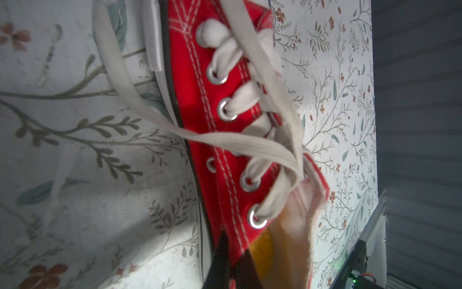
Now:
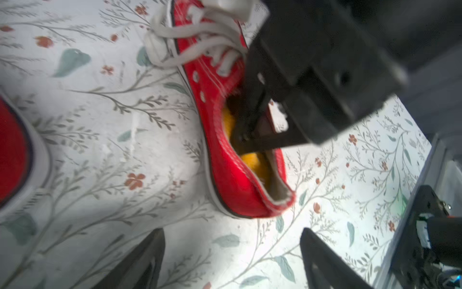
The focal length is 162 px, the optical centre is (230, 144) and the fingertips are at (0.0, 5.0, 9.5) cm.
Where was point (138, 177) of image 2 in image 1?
[53, 271]
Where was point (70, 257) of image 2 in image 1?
out of view
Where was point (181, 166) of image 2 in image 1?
[136, 244]
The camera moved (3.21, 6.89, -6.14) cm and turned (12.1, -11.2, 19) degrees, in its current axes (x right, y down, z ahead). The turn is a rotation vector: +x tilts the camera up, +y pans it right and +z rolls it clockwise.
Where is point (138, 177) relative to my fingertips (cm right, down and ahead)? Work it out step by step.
In image 1: (53, 271)
Lens distortion: small
With the camera's turn undone = (53, 271) rotated by (-12.1, 11.2, -19) degrees = (135, 362)
Parallax in y = 362 - 177 = 185 px
Pixels from centre = 362 - 144 = 218 px
Depth = (focal length * move down - pixels from centre * move ahead) / parallax = (162 * 6.89 - 218 * (-6.14)) / 185 = (1116.18 - (-1338.52)) / 185 = 2454.7 / 185 = 13.3 cm
Right of the camera ~ -7.5 cm
Down from the camera ~ 2.5 cm
Offset = (right, down, depth) - fingertips = (-7.5, 2.5, 13.3) - (0.0, 5.0, 9.5) = (-7.5, -2.5, 3.8) cm
Is that point where the fingertips would close? no
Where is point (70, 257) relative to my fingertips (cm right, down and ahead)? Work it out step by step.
In image 1: out of view, so can't triangulate
Estimated depth ~ 10.7 cm
Right of the camera ~ -10.6 cm
Down from the camera ~ 7.0 cm
Offset = (right, down, depth) - fingertips = (-10.6, 7.0, 10.7) - (0.0, 5.0, 9.5) = (-10.6, 2.0, 1.2) cm
Is that point where the fingertips would close? no
